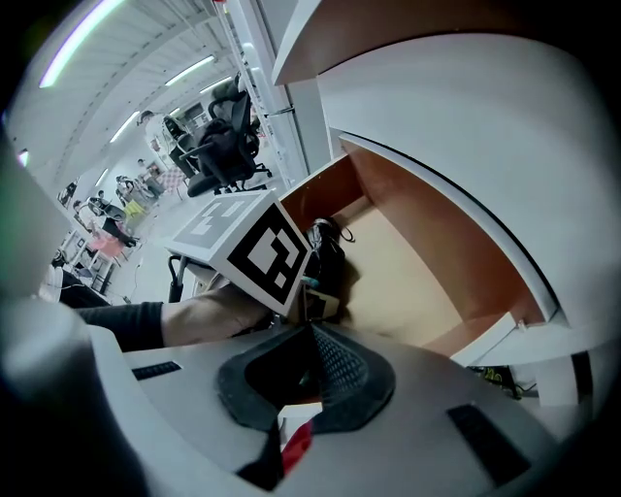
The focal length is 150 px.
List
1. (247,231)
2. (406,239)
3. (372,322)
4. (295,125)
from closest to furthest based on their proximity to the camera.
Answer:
(247,231), (372,322), (406,239), (295,125)

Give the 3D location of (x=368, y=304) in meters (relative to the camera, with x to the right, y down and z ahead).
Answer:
(0.080, 0.074, 0.187)

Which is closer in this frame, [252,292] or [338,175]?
[252,292]

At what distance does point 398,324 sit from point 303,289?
136mm

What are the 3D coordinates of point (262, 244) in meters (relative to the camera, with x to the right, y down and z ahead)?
(-0.027, -0.004, 0.082)

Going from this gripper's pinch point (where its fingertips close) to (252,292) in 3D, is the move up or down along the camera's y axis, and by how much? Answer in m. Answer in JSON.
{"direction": "up", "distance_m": 0.030}

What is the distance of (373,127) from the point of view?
104mm

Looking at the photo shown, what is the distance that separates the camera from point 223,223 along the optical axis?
7.4 centimetres

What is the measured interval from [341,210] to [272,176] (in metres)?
1.635

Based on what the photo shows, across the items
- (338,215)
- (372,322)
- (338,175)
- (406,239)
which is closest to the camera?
(372,322)

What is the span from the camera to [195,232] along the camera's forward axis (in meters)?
0.077

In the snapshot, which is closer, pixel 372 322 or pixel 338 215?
pixel 372 322

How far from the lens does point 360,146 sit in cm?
15.3

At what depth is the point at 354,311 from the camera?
7.52 inches

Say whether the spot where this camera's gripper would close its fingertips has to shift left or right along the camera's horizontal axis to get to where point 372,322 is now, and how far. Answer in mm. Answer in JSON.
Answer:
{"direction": "right", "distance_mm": 89}

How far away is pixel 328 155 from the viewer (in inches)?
19.43

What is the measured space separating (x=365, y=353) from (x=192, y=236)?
116 mm

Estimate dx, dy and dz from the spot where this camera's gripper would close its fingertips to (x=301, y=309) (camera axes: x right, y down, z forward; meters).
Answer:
(0.000, -0.001, 0.019)

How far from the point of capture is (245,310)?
0.096m

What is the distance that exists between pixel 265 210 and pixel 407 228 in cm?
18.1

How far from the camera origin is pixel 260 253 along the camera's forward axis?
81mm

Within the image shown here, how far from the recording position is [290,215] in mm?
271

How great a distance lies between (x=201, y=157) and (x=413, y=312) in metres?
1.208

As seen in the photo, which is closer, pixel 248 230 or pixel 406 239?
pixel 248 230

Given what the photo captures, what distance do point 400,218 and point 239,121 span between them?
47.52 inches

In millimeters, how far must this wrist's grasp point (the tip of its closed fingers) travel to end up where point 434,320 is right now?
165

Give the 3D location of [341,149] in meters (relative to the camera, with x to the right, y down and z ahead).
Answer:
(0.051, -0.164, 0.207)
